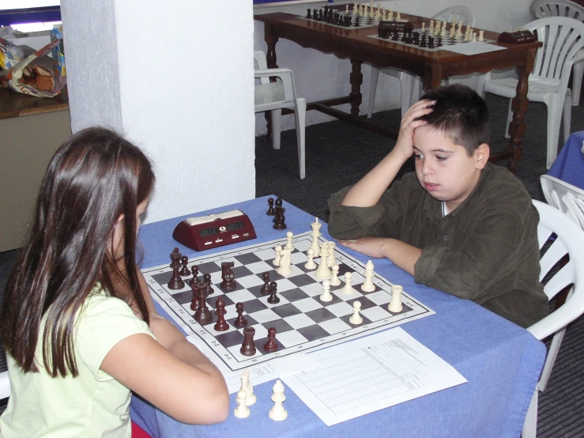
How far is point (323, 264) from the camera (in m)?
1.62
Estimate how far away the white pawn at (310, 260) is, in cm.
168.3
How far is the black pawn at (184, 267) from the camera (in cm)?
162.5
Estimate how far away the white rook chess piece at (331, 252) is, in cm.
166.5
